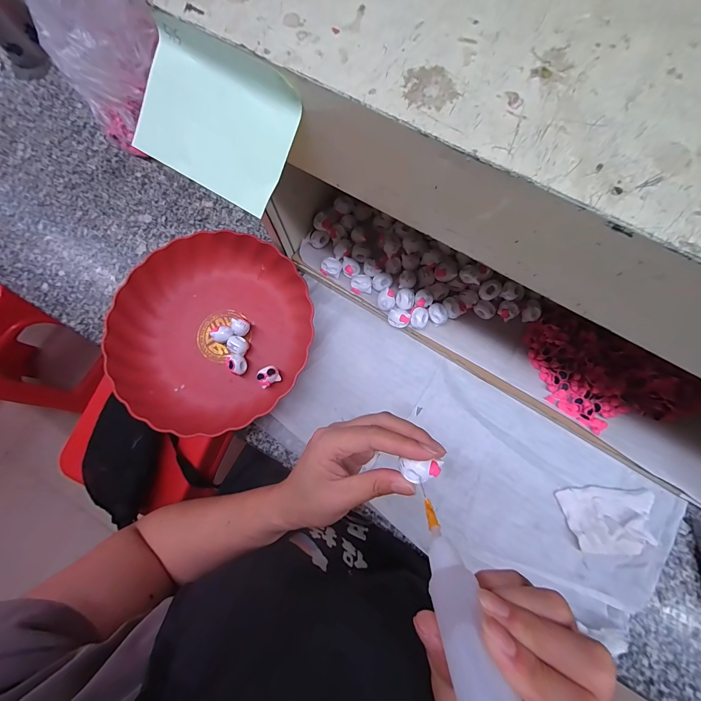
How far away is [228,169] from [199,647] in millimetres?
283

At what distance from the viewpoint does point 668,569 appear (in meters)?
0.343

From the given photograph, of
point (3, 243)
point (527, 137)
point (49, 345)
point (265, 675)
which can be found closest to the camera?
point (527, 137)

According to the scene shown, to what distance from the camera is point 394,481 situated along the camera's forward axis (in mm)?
209

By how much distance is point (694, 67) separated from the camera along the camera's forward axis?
0.453 feet

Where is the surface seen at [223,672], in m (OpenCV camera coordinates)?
(-0.072, 0.183, 0.184)

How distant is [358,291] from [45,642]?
36.4 cm

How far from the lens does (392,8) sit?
6.15 inches

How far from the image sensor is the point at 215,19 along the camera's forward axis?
6.47 inches

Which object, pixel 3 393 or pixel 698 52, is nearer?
pixel 698 52

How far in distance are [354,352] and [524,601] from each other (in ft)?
0.952

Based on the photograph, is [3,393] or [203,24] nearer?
[203,24]

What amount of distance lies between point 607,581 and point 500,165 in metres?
0.436

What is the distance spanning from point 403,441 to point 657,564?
36.4 centimetres

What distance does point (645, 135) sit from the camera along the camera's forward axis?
0.438 ft

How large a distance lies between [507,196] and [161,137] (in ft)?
0.655

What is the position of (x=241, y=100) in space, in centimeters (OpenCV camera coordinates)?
(-5.9, -13.5, 17.4)

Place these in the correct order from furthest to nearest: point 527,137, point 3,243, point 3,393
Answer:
point 3,393, point 3,243, point 527,137

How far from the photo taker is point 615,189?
13.1 centimetres

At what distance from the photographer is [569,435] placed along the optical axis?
379mm

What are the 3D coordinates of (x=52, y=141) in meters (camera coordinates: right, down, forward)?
(-0.480, -0.337, 0.522)

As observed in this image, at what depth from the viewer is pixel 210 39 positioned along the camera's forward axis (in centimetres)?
16.4

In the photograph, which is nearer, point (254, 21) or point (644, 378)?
point (254, 21)
